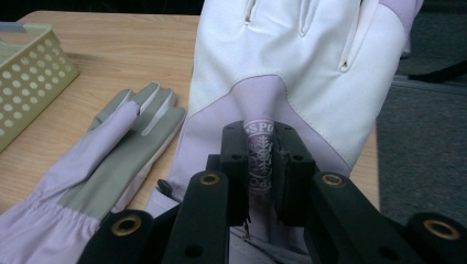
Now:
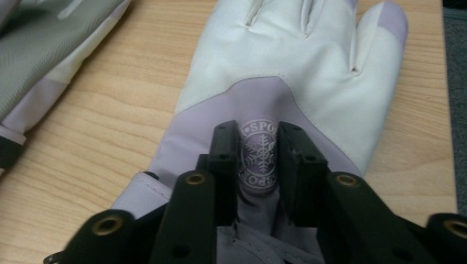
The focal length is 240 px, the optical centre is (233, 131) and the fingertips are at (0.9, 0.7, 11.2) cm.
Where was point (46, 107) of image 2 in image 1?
[134, 193]
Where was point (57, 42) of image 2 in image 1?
[144, 152]
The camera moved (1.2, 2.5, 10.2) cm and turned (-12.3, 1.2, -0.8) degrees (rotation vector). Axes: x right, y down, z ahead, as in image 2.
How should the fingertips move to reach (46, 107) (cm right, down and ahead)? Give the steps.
Same point in image 1: (134, 193)
Lens distortion: small
Corrected for the turn = (134, 193) rotated by (12.3, -1.2, 0.8) degrees = (131, 139)
Parallax in x = 131 - 46 = 85 px
Pixels from centre = 131 - 233 = -102 px
Depth = (focal length × move right - pixels from centre × move ahead) / parallax = (240 × 1.2 - (-102) × 10.2) / 85 = (288 - (-1040.4)) / 85 = 1328.4 / 85 = 15.6 cm
Right of the camera = (x - centre x) × depth / focal length = (46 - 233) × 15.6 / 240 = -12.2 cm
Down from the camera = (y - centre y) × depth / focal length = (107 - 131) × 15.6 / 240 = -1.6 cm
From the fingertips = (right, down, depth) - fingertips = (-12.2, -1.6, 15.6) - (0.9, 0.7, 11.2) = (-13.1, -2.3, 4.4) cm
Between the fingers? no
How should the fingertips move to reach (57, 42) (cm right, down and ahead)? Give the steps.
Same point in image 1: (144, 152)
Lens distortion: small
Corrected for the turn = (144, 152) rotated by (12.3, -1.2, 0.8) degrees = (138, 99)
Parallax in x = 138 - 57 = 81 px
Pixels from centre = 138 - 233 = -95 px
Depth = (focal length × move right - pixels from centre × move ahead) / parallax = (240 × 1.2 - (-95) × 10.2) / 81 = (288 - (-969)) / 81 = 1257 / 81 = 15.5 cm
Right of the camera = (x - centre x) × depth / focal length = (57 - 233) × 15.5 / 240 = -11.4 cm
Down from the camera = (y - centre y) × depth / focal length = (42 - 131) × 15.5 / 240 = -5.7 cm
From the fingertips = (right, down, depth) - fingertips = (-11.4, -5.7, 15.5) - (0.9, 0.7, 11.2) = (-12.3, -6.4, 4.3) cm
Between the fingers? no
